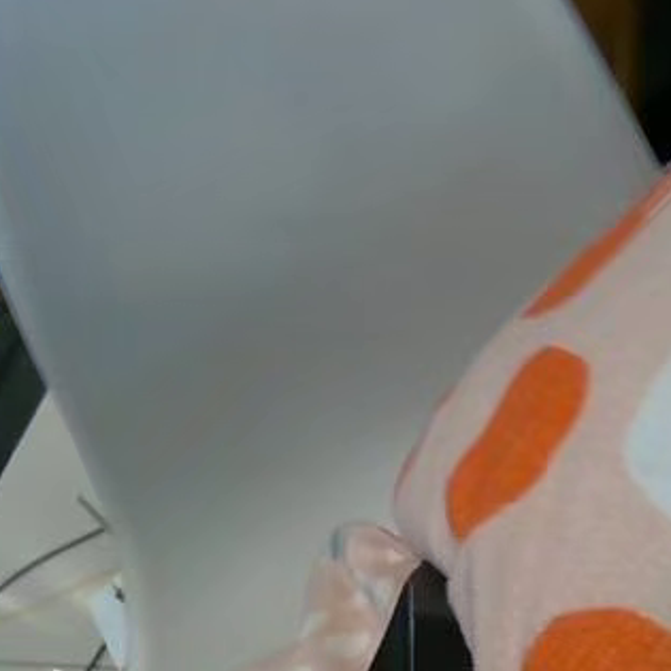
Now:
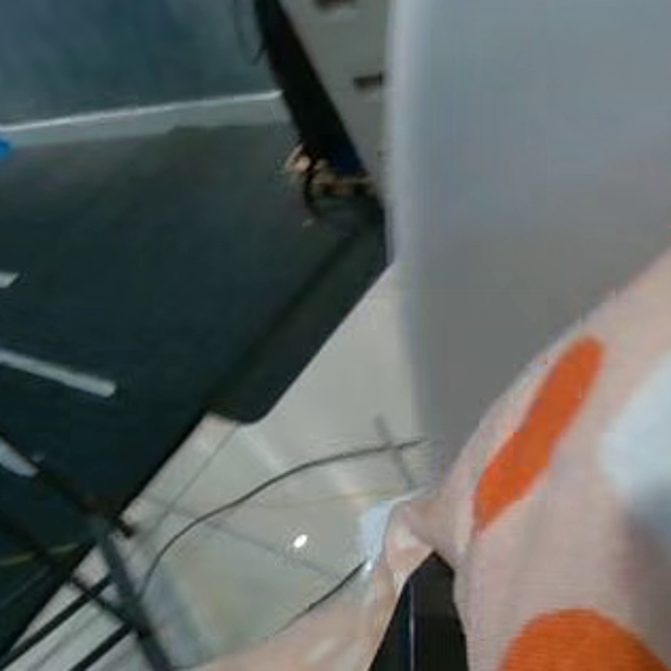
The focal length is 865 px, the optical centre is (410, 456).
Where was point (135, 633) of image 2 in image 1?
out of view
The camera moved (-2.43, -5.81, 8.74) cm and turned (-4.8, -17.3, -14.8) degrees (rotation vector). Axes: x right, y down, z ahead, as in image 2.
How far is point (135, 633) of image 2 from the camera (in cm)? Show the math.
Match in image 1: out of view, so can't triangulate
Depth: about 123.7 cm
